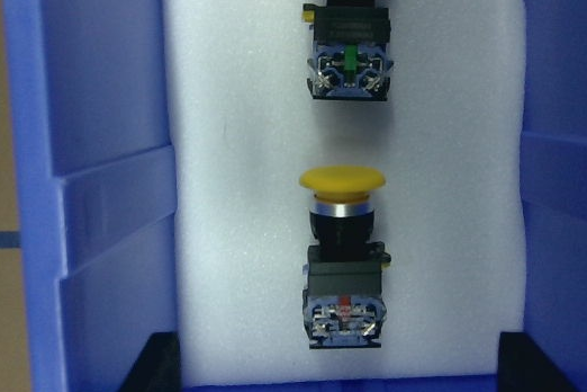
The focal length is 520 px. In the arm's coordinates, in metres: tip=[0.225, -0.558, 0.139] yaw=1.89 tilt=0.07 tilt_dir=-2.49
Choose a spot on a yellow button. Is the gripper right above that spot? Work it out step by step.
Yellow button: at (343, 184)
Going straight down, the gripper lands at: (336, 278)
Gap right in the image ≈ 0.003 m
Gap up in the image ≈ 0.042 m
Image right, in the arm's axes = (cos(yaw), sin(yaw)) = (cos(1.89), sin(1.89)) = (-0.314, 0.949)
Image up, in the arm's axes = (-sin(yaw), cos(yaw)) = (-0.949, -0.314)
Move = gap right × image right + gap up × image up = 0.003 × (-0.314, 0.949) + 0.042 × (-0.949, -0.314) = (-0.041, -0.010) m
New position = tip + move = (0.225, -0.558) + (-0.041, -0.010) = (0.184, -0.568) m
Length of the move = √((-0.041)² + (-0.010)²) = 0.042 m
Lined up (within 0.02 m)? 0.042 ≥ 0.02, so no
